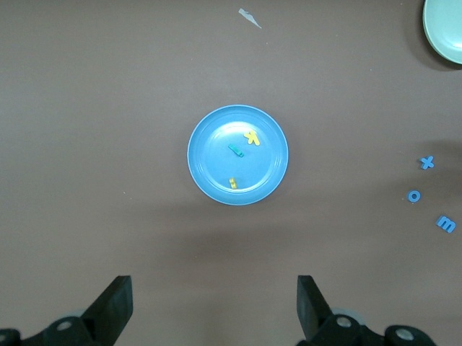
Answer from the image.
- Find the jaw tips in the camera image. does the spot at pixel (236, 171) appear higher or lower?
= higher
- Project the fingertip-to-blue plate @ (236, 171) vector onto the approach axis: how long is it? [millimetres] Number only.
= 409
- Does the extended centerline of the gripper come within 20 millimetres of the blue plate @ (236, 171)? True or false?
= false
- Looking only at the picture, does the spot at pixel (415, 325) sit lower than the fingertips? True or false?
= true
